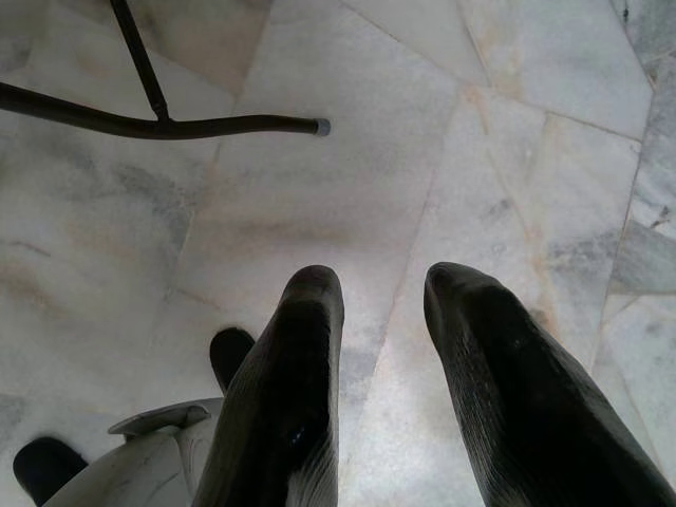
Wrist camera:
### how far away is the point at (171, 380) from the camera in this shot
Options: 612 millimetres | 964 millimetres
612 millimetres

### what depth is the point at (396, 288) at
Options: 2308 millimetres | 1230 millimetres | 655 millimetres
655 millimetres

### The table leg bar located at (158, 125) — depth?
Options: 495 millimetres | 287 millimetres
495 millimetres

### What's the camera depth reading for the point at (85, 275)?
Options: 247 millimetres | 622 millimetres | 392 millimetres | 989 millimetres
622 millimetres

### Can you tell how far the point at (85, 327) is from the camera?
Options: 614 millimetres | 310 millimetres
614 millimetres

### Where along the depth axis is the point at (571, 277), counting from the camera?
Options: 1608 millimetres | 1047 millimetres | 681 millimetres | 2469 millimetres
681 millimetres

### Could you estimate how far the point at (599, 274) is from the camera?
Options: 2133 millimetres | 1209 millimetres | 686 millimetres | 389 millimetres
686 millimetres

